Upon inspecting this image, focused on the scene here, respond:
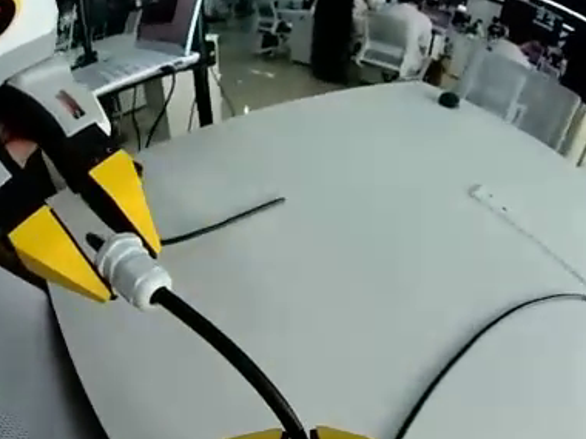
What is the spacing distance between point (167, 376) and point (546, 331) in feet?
1.336

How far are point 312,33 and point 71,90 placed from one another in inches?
141.22

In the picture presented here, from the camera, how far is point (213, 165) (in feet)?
1.610

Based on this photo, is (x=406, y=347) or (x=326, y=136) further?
(x=326, y=136)

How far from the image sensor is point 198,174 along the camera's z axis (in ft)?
1.540

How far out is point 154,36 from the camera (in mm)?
553

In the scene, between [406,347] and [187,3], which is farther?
[187,3]

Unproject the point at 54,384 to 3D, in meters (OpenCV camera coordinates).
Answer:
(-0.227, 0.144, 0.217)

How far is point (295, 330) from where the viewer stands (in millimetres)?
280

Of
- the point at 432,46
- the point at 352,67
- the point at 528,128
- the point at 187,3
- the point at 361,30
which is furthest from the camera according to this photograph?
the point at 352,67

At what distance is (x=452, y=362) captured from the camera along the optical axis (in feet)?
0.833

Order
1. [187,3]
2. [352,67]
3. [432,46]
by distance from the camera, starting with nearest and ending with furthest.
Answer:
[187,3]
[432,46]
[352,67]

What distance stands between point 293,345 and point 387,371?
0.086 metres

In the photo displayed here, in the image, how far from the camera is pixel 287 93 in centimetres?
287.2

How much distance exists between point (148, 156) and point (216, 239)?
25.9 centimetres

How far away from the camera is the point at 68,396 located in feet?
0.710

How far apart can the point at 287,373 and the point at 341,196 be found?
26.1 centimetres

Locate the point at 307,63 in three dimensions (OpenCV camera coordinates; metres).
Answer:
(0.174, -1.862, 3.570)

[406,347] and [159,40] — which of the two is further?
[159,40]

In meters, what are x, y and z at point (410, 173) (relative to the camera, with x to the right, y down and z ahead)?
(0.191, -0.080, 0.507)

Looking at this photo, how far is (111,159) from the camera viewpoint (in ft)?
0.441

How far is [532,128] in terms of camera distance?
87.0 centimetres

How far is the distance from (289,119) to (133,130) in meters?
1.977
